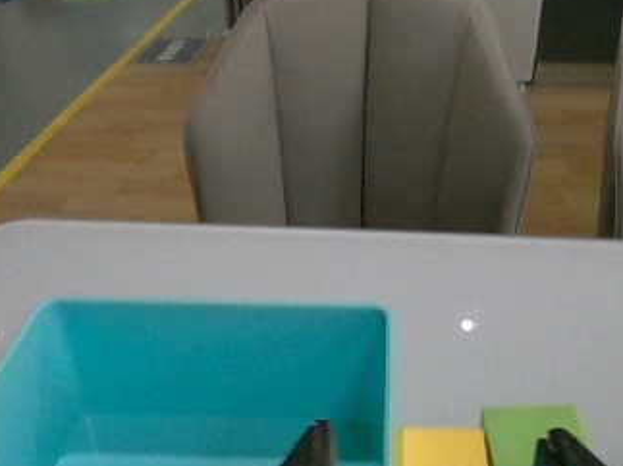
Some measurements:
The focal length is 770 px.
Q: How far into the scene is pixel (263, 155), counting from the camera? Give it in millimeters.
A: 1036 mm.
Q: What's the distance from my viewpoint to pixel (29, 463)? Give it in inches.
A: It's roughly 19.3 in from the lens.
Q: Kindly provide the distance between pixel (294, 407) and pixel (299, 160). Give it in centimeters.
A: roughly 55.6 cm
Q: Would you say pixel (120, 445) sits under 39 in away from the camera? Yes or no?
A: Yes.
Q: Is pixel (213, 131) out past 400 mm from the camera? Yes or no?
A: Yes.
